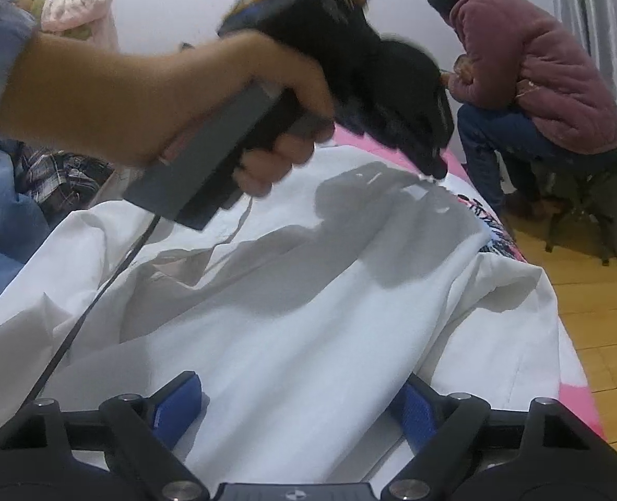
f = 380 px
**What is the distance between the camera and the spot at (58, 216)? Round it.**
That's 32 cm.

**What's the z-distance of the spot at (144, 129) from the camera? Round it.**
Its depth is about 14 cm.

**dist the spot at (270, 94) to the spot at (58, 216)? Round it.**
Looks like 27 cm.

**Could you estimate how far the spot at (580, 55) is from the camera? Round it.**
It's about 73 cm away.

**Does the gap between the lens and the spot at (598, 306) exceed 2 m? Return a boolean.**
False

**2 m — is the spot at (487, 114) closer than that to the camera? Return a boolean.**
True

